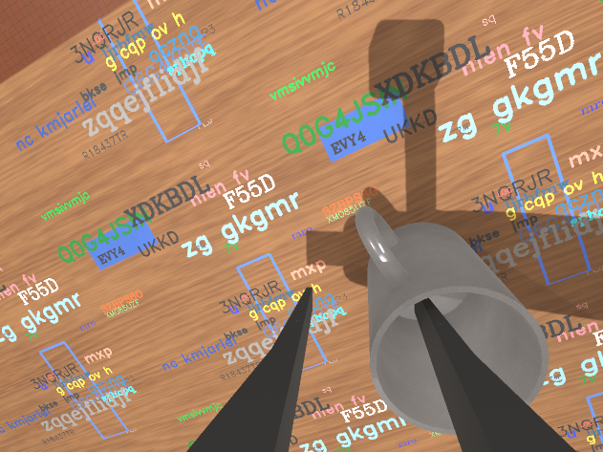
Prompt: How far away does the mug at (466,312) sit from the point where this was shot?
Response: 23.4cm

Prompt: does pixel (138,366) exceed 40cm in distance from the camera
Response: no

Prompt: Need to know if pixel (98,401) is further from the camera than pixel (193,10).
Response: yes

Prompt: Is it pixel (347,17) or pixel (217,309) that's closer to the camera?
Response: pixel (347,17)

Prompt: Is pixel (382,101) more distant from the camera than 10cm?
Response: yes

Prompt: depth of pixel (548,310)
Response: 24.2cm

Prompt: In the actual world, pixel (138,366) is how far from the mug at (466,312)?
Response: 27.9cm

